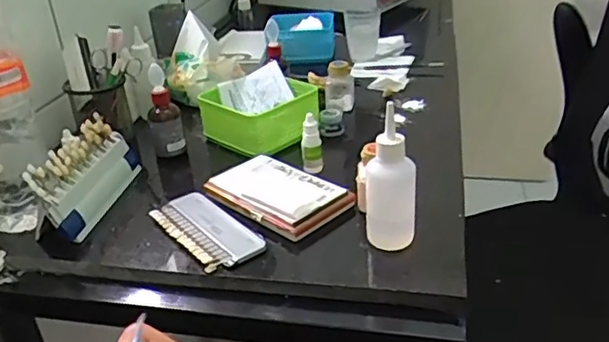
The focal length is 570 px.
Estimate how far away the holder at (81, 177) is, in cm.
65.7
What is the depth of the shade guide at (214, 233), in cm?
60.9
